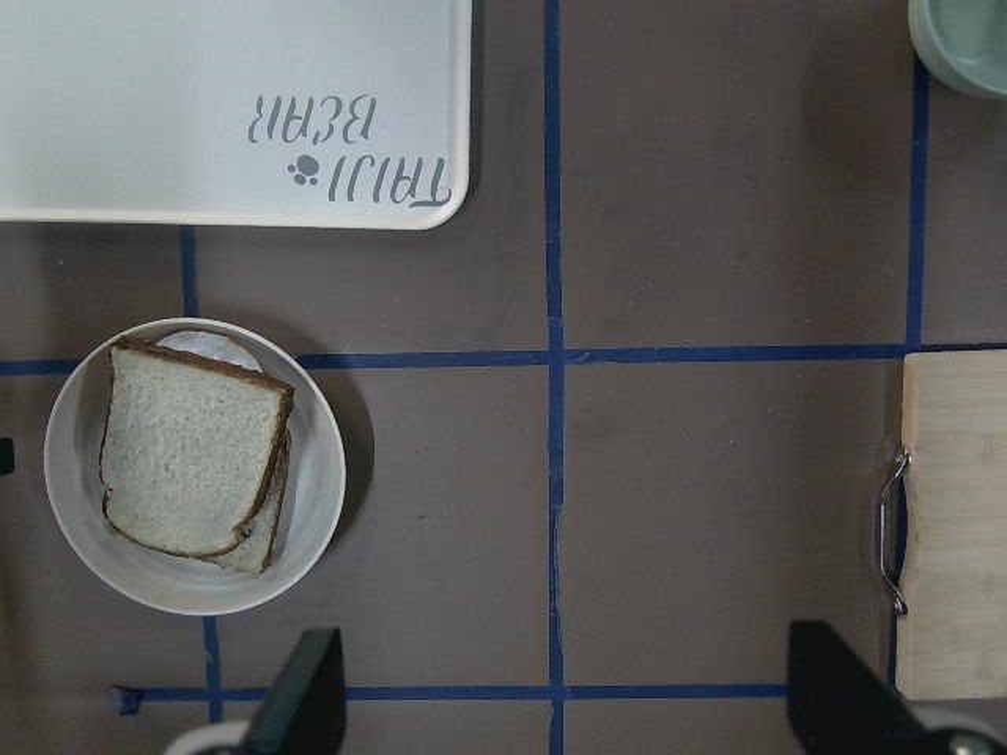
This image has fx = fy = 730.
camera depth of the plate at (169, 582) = 19.7 in.
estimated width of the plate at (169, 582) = 7.8 in.
